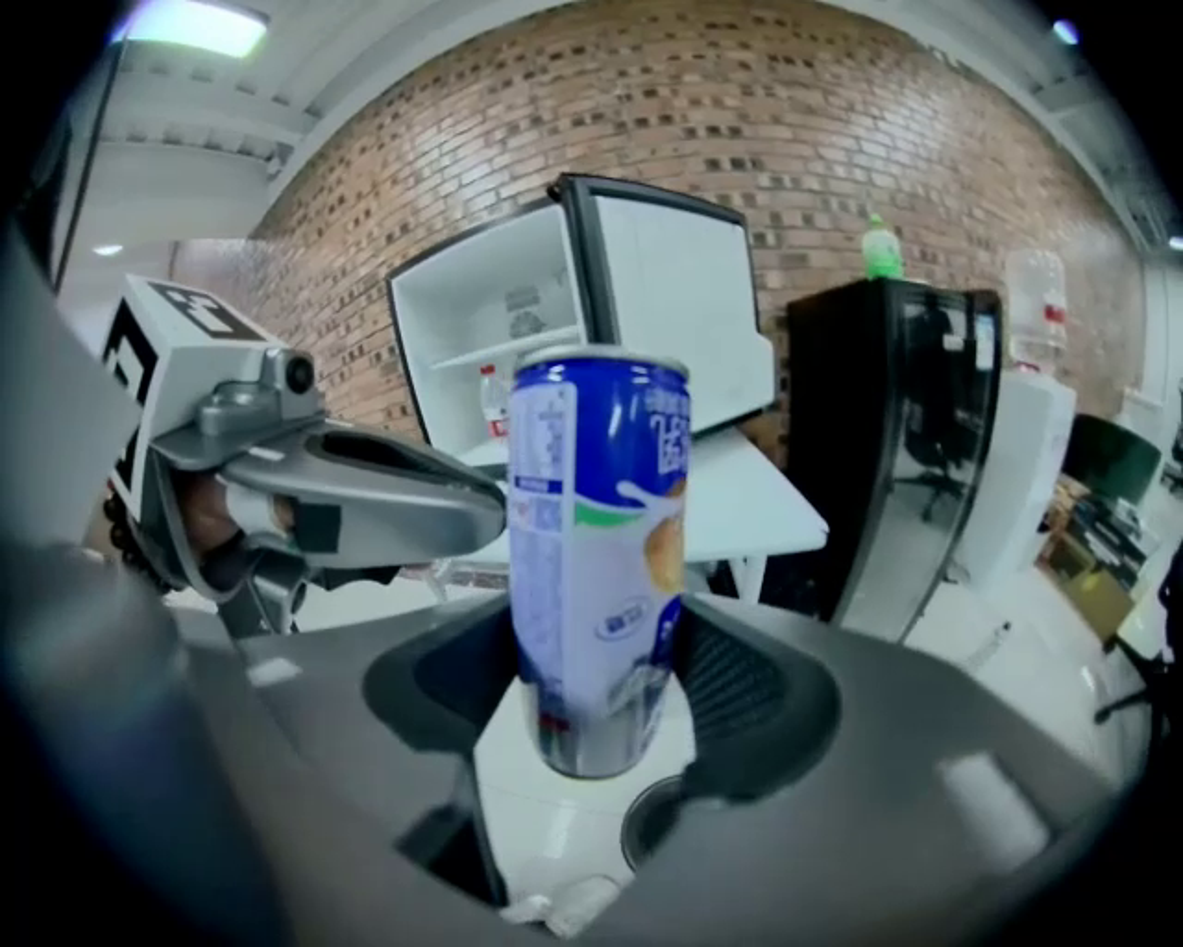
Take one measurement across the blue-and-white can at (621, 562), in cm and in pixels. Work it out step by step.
Physical size ≈ 4.7 cm
Edges: (511, 560), (683, 564)
Size in pixels = sqrt((683 - 511)^2 + (564 - 560)^2) = 172 px
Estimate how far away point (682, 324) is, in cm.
43.3
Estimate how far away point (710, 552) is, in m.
0.28
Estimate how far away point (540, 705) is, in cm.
6.9
